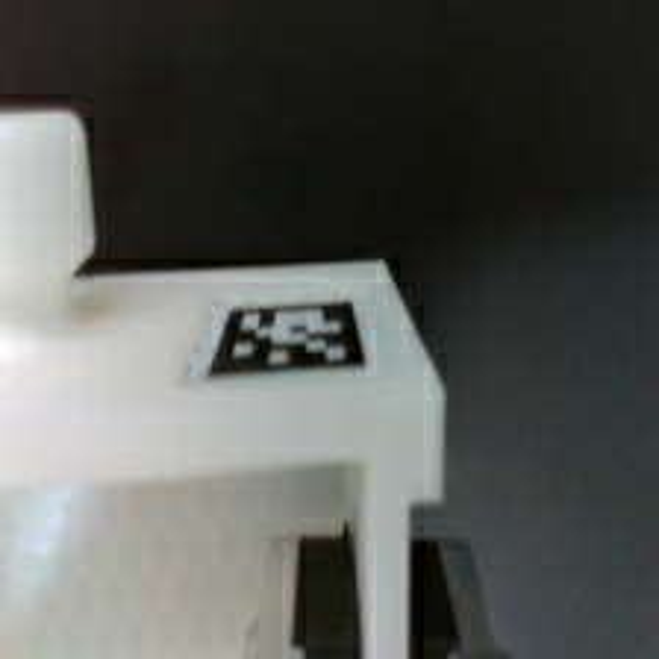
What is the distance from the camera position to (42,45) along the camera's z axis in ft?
0.291

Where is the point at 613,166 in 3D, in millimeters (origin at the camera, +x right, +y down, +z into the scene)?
(59, -19, 98)

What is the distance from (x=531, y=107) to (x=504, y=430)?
1.59 inches

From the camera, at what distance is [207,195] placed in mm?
95

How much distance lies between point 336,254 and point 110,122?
0.154ft

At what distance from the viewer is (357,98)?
0.093 metres

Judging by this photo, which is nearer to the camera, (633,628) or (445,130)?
(445,130)

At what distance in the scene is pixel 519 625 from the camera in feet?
0.377

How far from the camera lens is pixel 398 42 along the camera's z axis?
0.092m

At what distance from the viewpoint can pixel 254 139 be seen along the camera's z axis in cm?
9.3

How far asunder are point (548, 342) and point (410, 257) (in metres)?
0.033

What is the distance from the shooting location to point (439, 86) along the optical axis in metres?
0.094

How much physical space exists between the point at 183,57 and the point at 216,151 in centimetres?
1.1

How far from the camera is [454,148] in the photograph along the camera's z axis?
3.77 inches

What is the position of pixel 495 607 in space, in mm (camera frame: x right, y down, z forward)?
(39, 39, 114)

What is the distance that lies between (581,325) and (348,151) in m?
0.056

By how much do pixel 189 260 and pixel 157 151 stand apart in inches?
0.53

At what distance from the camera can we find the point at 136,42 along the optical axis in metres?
0.090

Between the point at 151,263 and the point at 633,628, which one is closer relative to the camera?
the point at 151,263

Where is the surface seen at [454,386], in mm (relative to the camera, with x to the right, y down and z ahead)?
(27, 8, 104)
